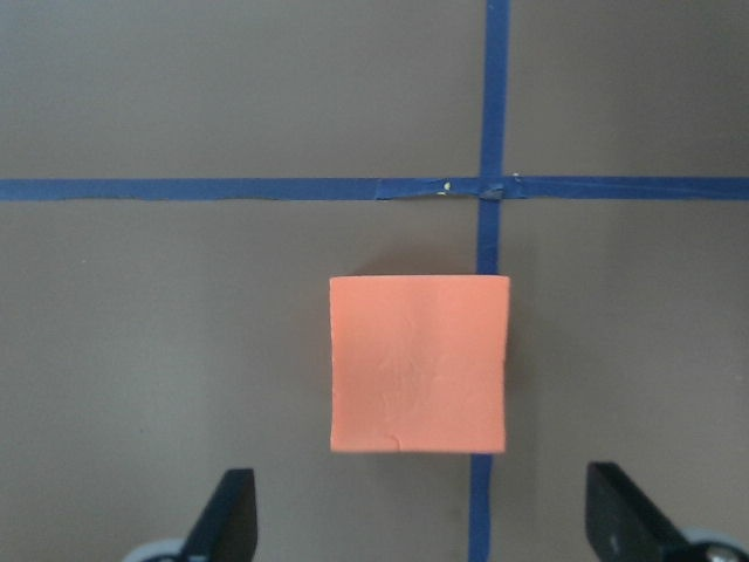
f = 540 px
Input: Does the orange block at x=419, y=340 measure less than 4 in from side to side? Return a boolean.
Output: true
